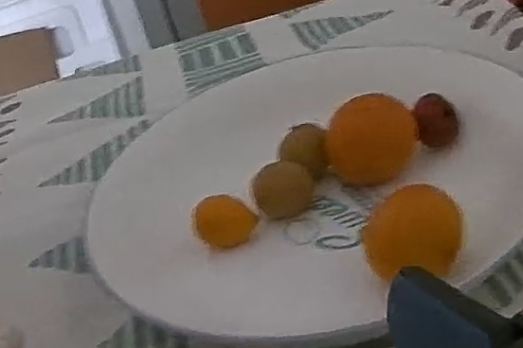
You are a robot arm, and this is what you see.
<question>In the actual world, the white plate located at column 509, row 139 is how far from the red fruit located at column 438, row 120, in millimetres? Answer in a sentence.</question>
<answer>The distance of the white plate located at column 509, row 139 from the red fruit located at column 438, row 120 is about 39 millimetres.</answer>
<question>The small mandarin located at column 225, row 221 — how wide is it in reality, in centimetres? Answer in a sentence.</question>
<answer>The physical width of the small mandarin located at column 225, row 221 comes out to 2.8 centimetres.</answer>
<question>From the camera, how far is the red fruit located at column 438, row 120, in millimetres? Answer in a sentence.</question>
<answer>The camera sees the red fruit located at column 438, row 120 at a depth of 314 millimetres.</answer>
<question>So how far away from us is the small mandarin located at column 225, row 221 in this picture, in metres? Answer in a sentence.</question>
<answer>The small mandarin located at column 225, row 221 appears at a camera distance of 0.308 metres.</answer>
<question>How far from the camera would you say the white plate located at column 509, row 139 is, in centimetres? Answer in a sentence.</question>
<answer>From where the picture was taken, the white plate located at column 509, row 139 is about 28.2 centimetres away.</answer>
